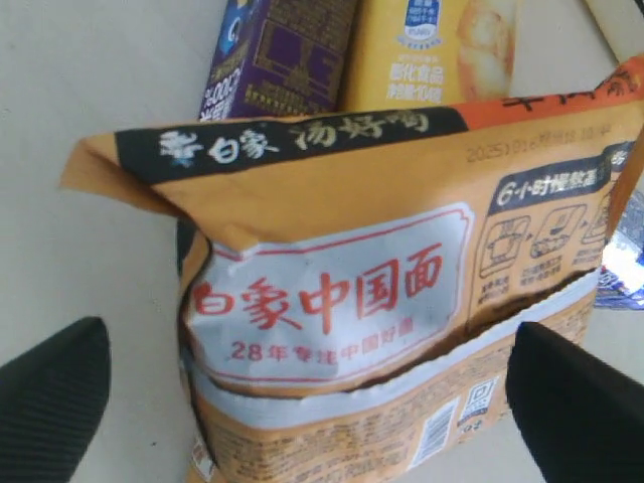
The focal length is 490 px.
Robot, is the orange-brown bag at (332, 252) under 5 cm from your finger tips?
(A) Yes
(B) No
(A) Yes
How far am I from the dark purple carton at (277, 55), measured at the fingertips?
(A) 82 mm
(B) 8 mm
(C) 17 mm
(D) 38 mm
(A) 82 mm
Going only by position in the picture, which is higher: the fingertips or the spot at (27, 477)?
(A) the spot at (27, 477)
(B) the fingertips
(B) the fingertips
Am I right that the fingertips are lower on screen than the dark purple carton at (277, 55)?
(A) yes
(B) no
(A) yes
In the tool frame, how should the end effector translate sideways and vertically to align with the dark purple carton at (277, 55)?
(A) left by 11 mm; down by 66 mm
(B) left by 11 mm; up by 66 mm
(B) left by 11 mm; up by 66 mm
